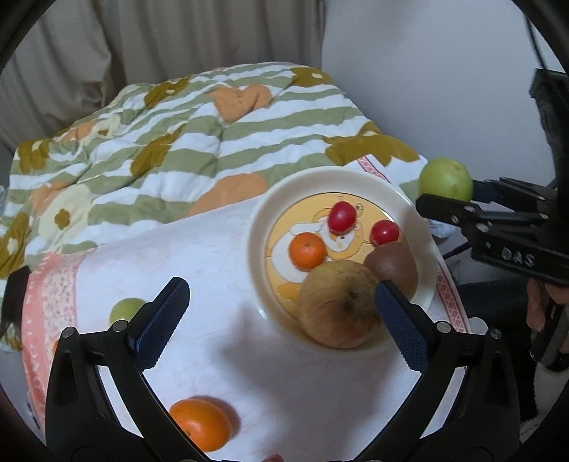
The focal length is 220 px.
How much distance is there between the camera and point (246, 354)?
0.173 metres

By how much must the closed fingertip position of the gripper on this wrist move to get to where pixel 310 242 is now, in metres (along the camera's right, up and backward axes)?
(0.025, 0.012, -0.064)

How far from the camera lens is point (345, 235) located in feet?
0.763

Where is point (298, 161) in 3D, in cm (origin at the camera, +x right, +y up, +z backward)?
(3.4, 12.5, -47.8)

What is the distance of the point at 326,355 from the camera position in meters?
0.173

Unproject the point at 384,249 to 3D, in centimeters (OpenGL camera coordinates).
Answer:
(9.2, -2.9, -18.4)

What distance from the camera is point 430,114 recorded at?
53.4 centimetres

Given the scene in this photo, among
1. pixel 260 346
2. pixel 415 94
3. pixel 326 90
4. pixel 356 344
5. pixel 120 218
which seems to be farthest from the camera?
pixel 326 90

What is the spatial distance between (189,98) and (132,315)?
33.13 inches

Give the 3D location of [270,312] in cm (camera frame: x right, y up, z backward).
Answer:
(-1.1, -7.7, -16.6)

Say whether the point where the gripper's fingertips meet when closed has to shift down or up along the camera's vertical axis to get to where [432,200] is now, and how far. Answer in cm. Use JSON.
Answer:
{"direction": "up", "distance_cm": 4.7}

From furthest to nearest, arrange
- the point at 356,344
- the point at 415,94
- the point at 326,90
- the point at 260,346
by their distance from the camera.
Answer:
the point at 326,90, the point at 415,94, the point at 260,346, the point at 356,344

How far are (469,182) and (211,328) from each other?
0.854 feet

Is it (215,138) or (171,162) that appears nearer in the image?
(171,162)

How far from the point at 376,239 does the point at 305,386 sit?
16.3 cm

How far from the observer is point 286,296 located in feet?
0.647

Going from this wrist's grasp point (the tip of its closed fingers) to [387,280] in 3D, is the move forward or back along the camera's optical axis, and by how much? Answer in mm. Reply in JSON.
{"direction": "back", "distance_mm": 29}

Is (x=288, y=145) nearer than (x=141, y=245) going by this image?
No

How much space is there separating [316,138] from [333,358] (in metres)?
0.509

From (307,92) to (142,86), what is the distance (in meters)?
0.827

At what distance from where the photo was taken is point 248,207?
0.905 ft

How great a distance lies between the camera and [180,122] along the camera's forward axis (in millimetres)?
621

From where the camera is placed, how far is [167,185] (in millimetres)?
450

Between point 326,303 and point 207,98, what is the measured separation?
0.739m

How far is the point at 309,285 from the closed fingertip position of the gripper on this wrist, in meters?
0.033

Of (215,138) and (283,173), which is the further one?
(215,138)

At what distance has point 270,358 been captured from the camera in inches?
6.76
